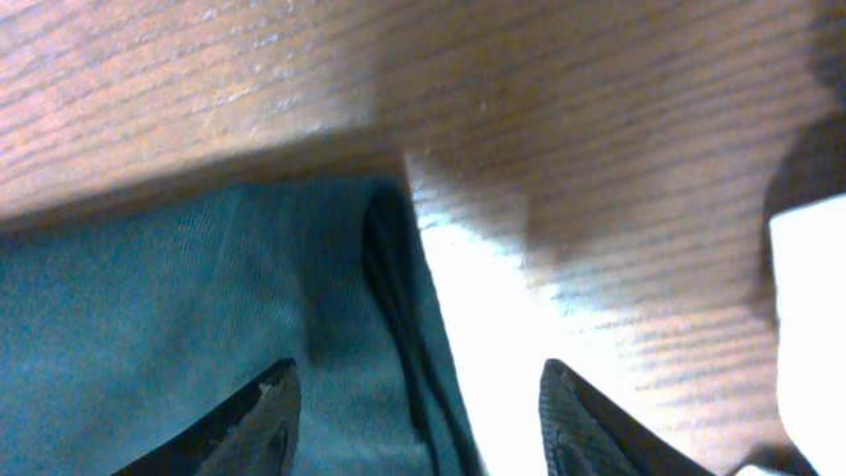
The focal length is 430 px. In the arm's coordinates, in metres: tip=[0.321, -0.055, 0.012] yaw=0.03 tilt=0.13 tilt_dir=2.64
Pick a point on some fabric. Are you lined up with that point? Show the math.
Fabric: pixel (163, 299)
Where the gripper would land: (428, 333)
Gap right in the picture ≈ -0.077 m
Gap up in the picture ≈ 0.006 m
Picture right, in the arm's axes = (cos(yaw), sin(yaw)) = (cos(0.03), sin(0.03)) = (1.000, 0.030)
Picture up, in the arm's axes = (-sin(yaw), cos(yaw)) = (-0.030, 1.000)
Move = gap right * picture right + gap up * picture up = -0.077 * (1.000, 0.030) + 0.006 * (-0.030, 1.000) = (-0.077, 0.004) m
Target = tip + move = (0.321, -0.055) + (-0.077, 0.004) = (0.244, -0.051) m
Length of the move = sqrt((-0.077)^2 + 0.004^2) = 0.077 m
Lined up (within 0.02 m)? 0.077 >= 0.02, so no
